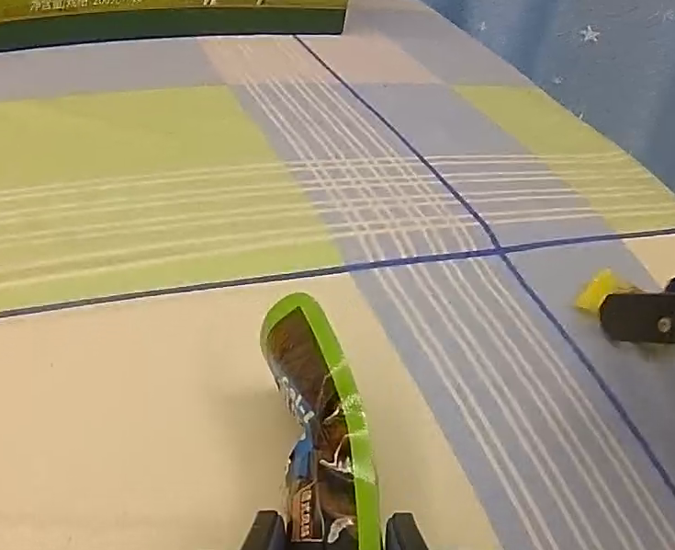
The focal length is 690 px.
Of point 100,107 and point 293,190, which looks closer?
point 293,190

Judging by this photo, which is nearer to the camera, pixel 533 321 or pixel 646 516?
pixel 646 516

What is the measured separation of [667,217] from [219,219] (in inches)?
9.61

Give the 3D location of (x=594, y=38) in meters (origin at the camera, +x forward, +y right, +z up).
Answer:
(0.703, 0.286, 0.273)

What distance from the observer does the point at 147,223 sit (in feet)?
0.879

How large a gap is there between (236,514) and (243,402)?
0.130 feet

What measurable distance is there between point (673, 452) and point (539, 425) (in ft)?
0.176

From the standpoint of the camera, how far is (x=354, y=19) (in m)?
0.525

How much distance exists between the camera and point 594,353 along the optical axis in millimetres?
251

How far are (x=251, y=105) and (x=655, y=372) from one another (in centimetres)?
24.5

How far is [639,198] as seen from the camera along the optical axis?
36.1cm

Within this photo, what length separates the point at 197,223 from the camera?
0.272 m

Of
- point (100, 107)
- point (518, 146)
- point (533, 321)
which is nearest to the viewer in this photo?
point (533, 321)

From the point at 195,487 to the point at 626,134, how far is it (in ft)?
2.424

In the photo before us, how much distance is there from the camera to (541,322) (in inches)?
10.23

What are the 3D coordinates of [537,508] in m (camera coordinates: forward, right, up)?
(0.191, 0.061, -0.069)

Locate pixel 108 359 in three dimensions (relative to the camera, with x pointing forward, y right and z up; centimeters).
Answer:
(20.9, -7.3, -2.6)

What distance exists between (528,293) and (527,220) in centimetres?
5.8

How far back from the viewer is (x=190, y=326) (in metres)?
0.227

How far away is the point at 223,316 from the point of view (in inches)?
9.18

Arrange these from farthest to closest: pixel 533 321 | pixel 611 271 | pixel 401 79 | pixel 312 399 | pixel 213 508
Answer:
pixel 401 79 → pixel 611 271 → pixel 533 321 → pixel 213 508 → pixel 312 399

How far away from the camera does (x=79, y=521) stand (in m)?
0.163

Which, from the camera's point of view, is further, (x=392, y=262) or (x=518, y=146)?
(x=518, y=146)
